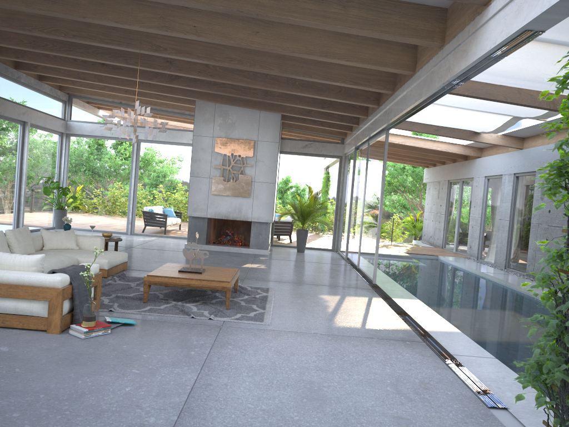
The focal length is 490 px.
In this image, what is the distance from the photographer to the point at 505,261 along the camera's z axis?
12.7 metres

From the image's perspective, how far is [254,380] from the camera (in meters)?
3.76

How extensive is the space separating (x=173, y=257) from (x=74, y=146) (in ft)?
19.5

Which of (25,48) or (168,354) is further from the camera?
(25,48)

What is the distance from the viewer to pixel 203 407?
3.21 m

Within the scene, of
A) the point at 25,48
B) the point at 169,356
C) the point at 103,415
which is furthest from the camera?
the point at 25,48

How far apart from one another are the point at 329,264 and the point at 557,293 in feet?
26.8

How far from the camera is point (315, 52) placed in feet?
20.8

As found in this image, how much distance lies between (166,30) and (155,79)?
3689 millimetres

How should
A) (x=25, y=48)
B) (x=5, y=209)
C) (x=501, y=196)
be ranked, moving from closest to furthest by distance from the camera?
(x=25, y=48), (x=5, y=209), (x=501, y=196)

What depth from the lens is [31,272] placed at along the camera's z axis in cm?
456

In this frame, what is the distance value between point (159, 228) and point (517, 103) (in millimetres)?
9588

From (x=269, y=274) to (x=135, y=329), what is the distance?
164 inches

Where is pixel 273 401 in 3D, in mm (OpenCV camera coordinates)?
(-75, 1295, 3393)

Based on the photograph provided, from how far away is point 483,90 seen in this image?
8.23 m

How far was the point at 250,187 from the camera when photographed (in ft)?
38.4

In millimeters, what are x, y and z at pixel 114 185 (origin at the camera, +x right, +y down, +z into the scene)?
(-4778, -787, 13824)

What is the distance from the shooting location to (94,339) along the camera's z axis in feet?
14.4

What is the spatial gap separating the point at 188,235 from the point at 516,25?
9.41 metres

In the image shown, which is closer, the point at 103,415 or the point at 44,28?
the point at 103,415

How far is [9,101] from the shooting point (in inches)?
430

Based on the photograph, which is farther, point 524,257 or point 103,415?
point 524,257

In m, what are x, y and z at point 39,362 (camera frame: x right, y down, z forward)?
(-1.87, 1.14, 3.75)
